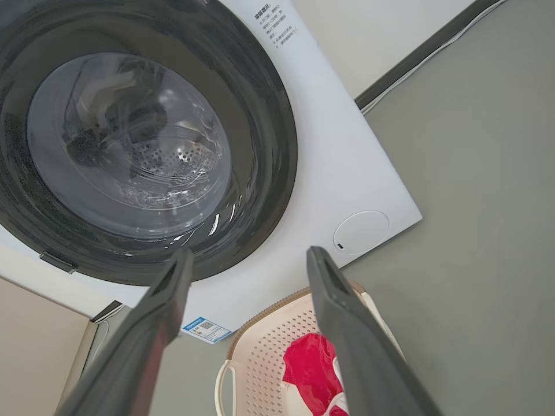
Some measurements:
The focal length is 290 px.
What's the depth to the spot at pixel (357, 265)? Reply in plain English.
The camera is separated from the spot at pixel (357, 265) by 62 cm.
Which one is closer up, the spot at pixel (279, 341) or the spot at pixel (221, 141)? Reply in plain English.
Comparing the spot at pixel (279, 341) and the spot at pixel (221, 141), the smaller distance from the camera belongs to the spot at pixel (221, 141).
Please tell me the depth of the spot at pixel (36, 353) as seen from the camera. Reply in plain English.
From the viewpoint of this photo, the spot at pixel (36, 353) is 111 cm away.
Pick the nearer of the spot at pixel (91, 325) and the spot at pixel (278, 18). Reply in plain English.
Depth-wise, of the spot at pixel (91, 325) and the spot at pixel (278, 18), the nearer is the spot at pixel (278, 18).
Please tell me the depth of the spot at pixel (238, 230) as seen from the camera. Reply in plain English.
The camera's distance to the spot at pixel (238, 230) comes out to 49 cm.
How far off is the spot at pixel (357, 265) from the spot at pixel (221, 141)? Reply in plain English.
The estimated distance from the spot at pixel (357, 265) to the spot at pixel (221, 141) is 39 cm.
